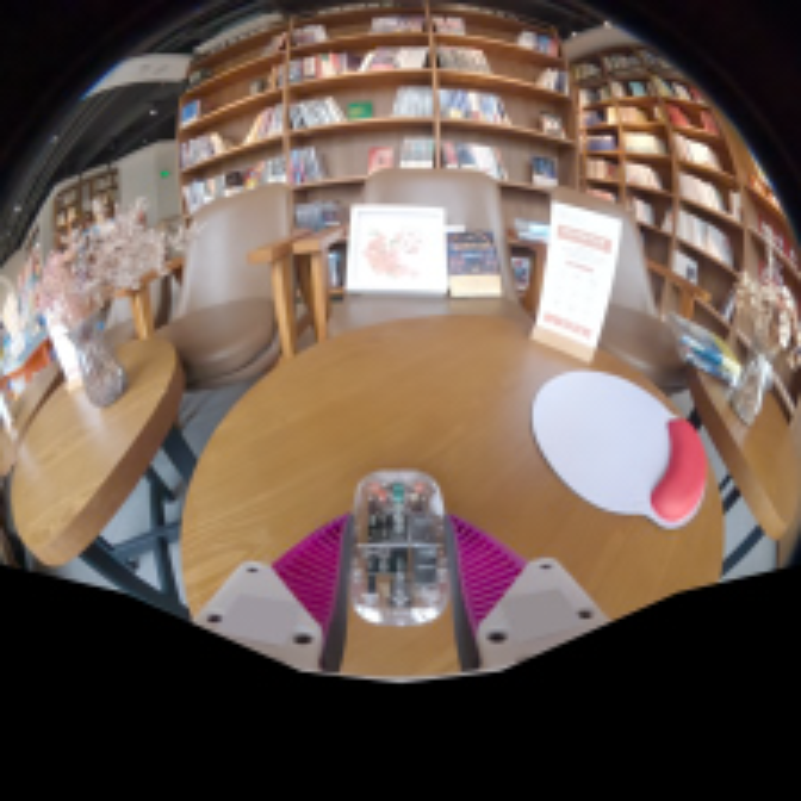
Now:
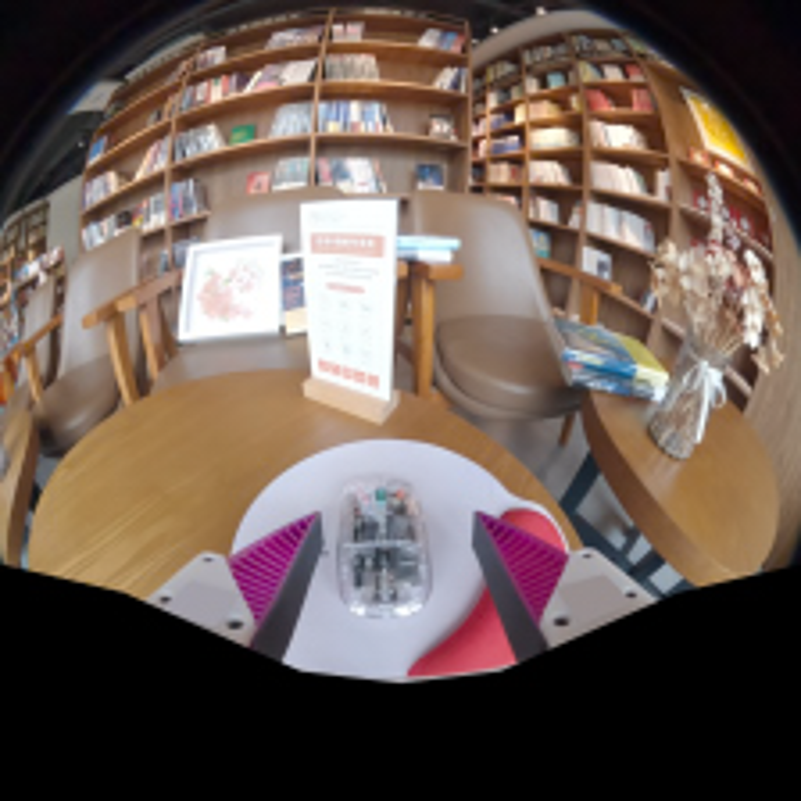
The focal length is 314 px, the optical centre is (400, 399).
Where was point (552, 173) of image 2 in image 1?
[645, 176]
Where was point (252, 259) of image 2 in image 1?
[416, 226]
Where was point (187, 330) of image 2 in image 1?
[355, 281]
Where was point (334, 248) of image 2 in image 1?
[575, 239]
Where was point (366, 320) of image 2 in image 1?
[591, 290]
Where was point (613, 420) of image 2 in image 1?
[710, 389]
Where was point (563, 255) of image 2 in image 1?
[656, 255]
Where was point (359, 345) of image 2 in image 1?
[582, 306]
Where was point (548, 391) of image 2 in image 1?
[662, 369]
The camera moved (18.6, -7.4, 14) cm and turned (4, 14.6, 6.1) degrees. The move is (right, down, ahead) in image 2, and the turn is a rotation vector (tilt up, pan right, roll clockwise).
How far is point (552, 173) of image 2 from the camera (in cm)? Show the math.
Match in image 1: (645, 176)
Lens distortion: too large to triangulate
Depth ≈ 187.8 cm
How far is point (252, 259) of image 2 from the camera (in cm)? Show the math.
Match in image 1: (416, 226)
Lens distortion: too large to triangulate
Depth ≈ 73.0 cm
